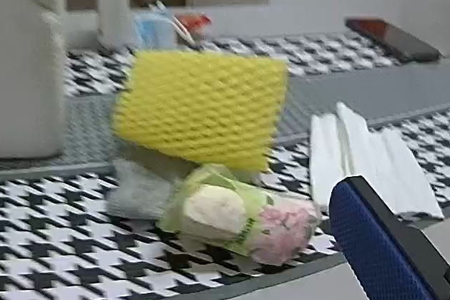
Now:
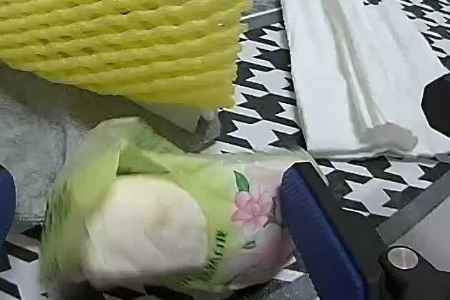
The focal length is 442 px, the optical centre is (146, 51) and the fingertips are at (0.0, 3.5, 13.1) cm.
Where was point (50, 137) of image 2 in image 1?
[164, 185]
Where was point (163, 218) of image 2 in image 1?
[223, 203]
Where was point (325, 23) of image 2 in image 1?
[337, 141]
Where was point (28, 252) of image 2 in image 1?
[148, 238]
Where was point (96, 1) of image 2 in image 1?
[198, 113]
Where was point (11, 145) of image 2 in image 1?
[142, 188]
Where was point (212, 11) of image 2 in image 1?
[258, 119]
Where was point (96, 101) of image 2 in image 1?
[192, 166]
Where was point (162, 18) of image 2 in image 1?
[232, 123]
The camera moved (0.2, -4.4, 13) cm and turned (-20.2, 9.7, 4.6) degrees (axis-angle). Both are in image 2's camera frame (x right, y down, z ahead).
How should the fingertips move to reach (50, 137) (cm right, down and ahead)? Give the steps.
Same point in image 1: (164, 185)
Lens distortion: small
With the camera's turn undone = (164, 185) rotated by (20.2, -9.7, -4.6) degrees = (93, 27)
Parallax in y = 27 - 137 = -110 px
Pixels from centre = 27 - 51 = -24 px
Depth = (focal length · move down - pixels from centre · move ahead) / parallax = (442 · (-4.4) - (-24) · 13) / (-110) = (-1944.8 - (-312)) / (-110) = -1632.8 / (-110) = 14.8 cm
Right of the camera = (x - centre x) · depth / focal length = (50 - 146) · 14.8 / 442 = -3.2 cm
Down from the camera = (y - centre y) · depth / focal length = (137 - 51) · 14.8 / 442 = 2.9 cm
From the fingertips = (right, down, depth) - fingertips = (-3.2, 2.9, 14.8) - (0.0, 3.5, 13.1) = (-3.2, -0.6, 1.7) cm
Between the fingers? no
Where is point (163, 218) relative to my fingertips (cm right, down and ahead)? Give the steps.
Same point in image 1: (223, 203)
Lens distortion: small
With the camera's turn undone = (223, 203) rotated by (20.2, -9.7, -4.6) degrees = (150, 37)
Parallax in y = 37 - 218 = -181 px
Pixels from centre = 37 - 51 = -14 px
Depth = (focal length · move down - pixels from centre · move ahead) / parallax = (442 · (-4.4) - (-14) · 13) / (-181) = (-1944.8 - (-182)) / (-181) = -1762.8 / (-181) = 9.7 cm
Right of the camera ≈ 0.4 cm
Down from the camera ≈ 3.9 cm
From the fingertips = (right, down, depth) - fingertips = (0.4, 3.9, 9.7) - (0.0, 3.5, 13.1) = (0.4, 0.4, -3.4) cm
Between the fingers? maybe
